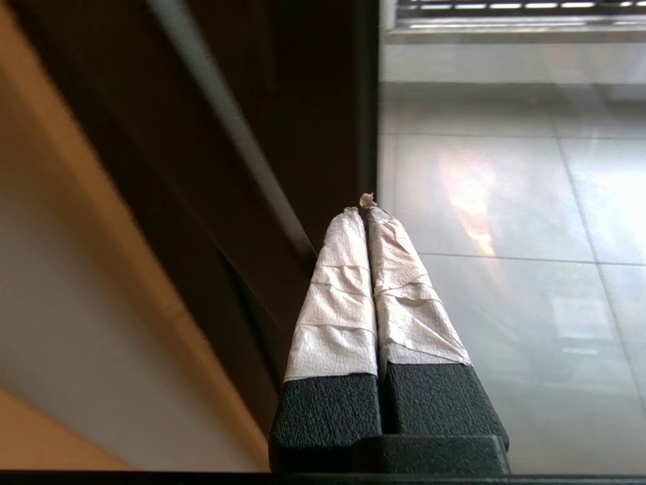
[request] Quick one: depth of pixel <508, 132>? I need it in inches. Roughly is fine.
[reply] 71 inches
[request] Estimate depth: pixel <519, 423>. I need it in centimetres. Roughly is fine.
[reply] 105 centimetres
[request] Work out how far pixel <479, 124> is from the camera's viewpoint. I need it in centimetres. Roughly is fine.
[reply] 185 centimetres
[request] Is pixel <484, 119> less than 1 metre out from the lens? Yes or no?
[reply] no
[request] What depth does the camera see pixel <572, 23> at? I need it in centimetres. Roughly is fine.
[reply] 176 centimetres
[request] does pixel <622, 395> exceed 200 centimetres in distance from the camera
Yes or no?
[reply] no
